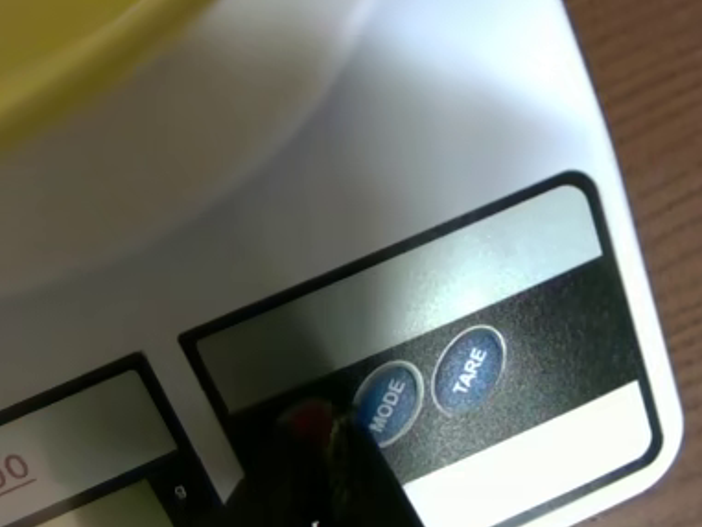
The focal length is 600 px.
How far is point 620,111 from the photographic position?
11.7cm

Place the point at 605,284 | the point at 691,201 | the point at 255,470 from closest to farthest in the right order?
1. the point at 255,470
2. the point at 605,284
3. the point at 691,201

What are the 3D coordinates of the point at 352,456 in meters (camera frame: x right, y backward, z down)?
(0.000, -0.083, 0.026)

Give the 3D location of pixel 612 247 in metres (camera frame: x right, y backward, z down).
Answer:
(0.042, -0.098, -0.003)

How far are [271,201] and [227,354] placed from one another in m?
0.024

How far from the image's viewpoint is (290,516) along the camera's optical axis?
0.255 feet

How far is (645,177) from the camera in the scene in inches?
4.69

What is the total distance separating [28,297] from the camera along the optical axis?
0.273 ft

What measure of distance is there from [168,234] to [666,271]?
97mm

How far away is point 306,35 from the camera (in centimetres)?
8.3

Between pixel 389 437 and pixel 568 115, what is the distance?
0.190 ft

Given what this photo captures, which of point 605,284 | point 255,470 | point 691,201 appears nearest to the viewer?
point 255,470

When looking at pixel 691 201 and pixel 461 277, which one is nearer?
pixel 461 277

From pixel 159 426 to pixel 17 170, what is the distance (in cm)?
4.3

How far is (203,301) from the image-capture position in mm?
88

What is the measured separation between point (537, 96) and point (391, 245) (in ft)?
0.103

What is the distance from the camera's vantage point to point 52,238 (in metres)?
0.082

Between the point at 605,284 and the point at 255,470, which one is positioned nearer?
the point at 255,470

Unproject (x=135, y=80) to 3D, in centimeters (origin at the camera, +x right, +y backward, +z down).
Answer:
(-3.0, -8.1, -2.5)

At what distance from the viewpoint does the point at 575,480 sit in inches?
4.20

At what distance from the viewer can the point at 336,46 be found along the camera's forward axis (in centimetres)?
8.4

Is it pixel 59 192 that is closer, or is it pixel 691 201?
pixel 59 192

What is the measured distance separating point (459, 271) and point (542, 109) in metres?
0.028
